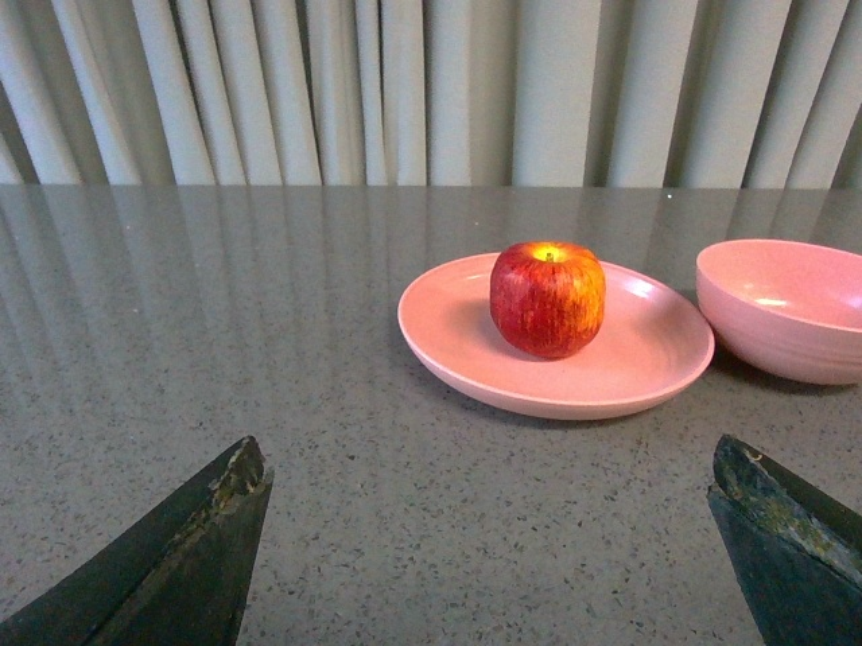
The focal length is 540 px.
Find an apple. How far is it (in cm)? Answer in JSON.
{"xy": [546, 299], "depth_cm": 29.6}
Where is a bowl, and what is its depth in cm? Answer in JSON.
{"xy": [789, 302], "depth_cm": 38.5}
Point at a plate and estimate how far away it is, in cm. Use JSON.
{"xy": [457, 338], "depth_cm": 35.3}
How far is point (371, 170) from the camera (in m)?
0.711
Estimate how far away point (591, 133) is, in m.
0.704
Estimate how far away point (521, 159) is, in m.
0.716
